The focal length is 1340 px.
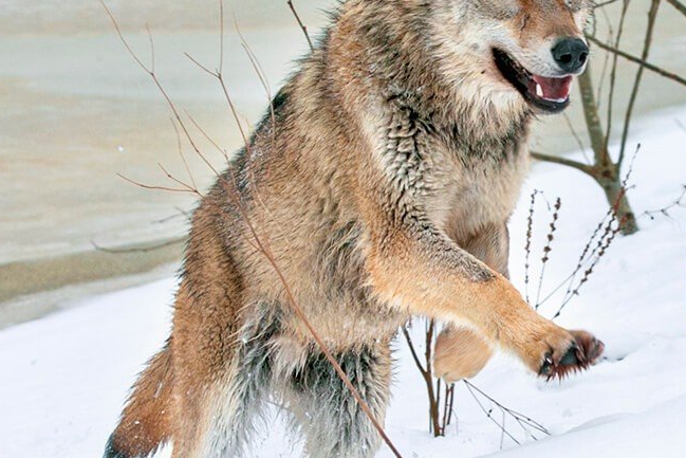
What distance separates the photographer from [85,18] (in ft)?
38.9

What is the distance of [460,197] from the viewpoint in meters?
4.26

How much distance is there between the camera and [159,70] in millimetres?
10463

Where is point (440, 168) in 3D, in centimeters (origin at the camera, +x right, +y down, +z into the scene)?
(30, -19, 414)

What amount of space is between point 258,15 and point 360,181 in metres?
7.25

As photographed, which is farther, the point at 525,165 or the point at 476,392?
the point at 476,392

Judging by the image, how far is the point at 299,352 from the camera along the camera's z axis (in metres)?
4.55

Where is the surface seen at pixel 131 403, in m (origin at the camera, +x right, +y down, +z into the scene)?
(-0.74, 0.61, 4.77)

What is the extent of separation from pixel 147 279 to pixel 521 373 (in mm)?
2743

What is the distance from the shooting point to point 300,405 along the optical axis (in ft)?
15.5

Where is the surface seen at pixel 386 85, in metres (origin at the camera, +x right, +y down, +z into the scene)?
(0.14, -0.45, 4.18)

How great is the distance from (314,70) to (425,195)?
672 mm

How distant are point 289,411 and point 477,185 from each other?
1.10 metres

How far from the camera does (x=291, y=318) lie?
4442 mm

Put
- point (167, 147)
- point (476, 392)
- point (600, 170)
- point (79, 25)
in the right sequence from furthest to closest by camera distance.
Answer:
point (79, 25), point (167, 147), point (600, 170), point (476, 392)

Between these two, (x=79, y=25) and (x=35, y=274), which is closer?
(x=35, y=274)

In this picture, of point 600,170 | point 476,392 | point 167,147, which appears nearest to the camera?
point 476,392

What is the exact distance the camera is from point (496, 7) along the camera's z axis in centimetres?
400

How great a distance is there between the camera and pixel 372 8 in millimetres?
4312

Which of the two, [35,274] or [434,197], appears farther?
[35,274]

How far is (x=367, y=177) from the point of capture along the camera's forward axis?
13.7 feet

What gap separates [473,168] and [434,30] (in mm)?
453

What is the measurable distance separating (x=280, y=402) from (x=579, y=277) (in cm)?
227
